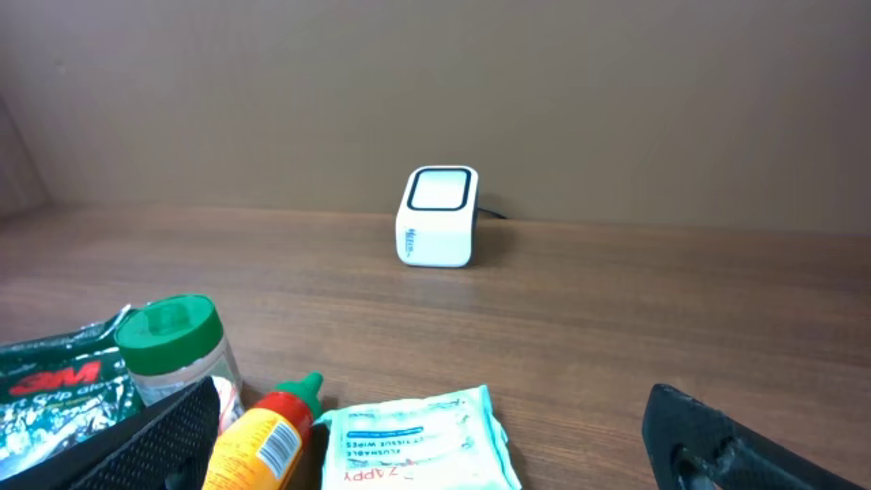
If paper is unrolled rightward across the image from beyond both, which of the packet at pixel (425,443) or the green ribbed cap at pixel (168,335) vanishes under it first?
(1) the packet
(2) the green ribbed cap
(2) the green ribbed cap
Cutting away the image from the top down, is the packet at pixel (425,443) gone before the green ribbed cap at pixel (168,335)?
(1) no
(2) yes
(1) no
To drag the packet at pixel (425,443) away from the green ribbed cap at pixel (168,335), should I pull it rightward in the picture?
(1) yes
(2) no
(1) yes
